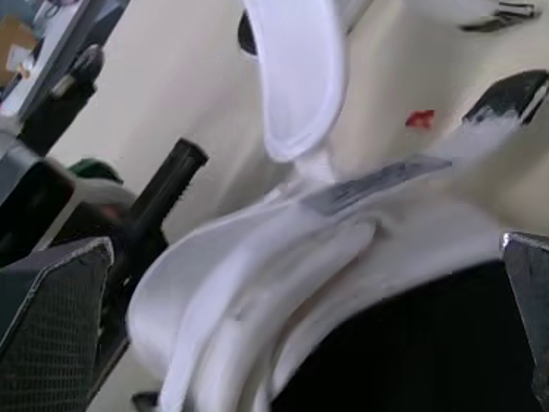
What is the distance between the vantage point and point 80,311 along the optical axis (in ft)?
0.28

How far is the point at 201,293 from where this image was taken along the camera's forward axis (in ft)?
0.50

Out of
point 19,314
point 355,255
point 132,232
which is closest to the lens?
point 19,314

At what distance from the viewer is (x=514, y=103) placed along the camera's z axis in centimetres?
17.8

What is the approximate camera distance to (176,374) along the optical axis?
14.7cm

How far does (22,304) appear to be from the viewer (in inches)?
2.71

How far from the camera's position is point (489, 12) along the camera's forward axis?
0.21m

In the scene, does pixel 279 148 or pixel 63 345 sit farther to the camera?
pixel 279 148

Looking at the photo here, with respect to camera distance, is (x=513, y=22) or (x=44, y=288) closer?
(x=44, y=288)

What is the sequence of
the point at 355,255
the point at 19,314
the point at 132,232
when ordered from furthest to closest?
the point at 132,232 > the point at 355,255 > the point at 19,314

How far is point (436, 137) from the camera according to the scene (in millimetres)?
224

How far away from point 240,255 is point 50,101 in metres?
0.10

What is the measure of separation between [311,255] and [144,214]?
93 mm

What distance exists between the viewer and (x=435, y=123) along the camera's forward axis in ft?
0.75

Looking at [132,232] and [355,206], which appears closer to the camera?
[355,206]

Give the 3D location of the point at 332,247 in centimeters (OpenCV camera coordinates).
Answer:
(1.5, 1.1, 15.3)

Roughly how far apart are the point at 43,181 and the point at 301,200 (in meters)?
0.09

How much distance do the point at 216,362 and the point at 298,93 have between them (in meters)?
0.09

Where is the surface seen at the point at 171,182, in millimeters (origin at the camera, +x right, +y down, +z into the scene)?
(-40, -9, 221)

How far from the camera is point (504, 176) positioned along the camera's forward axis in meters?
0.19

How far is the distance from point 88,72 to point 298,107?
83mm

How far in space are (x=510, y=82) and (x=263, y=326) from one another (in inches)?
4.47

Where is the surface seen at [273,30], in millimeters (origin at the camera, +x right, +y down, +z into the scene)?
(0, -55, 183)
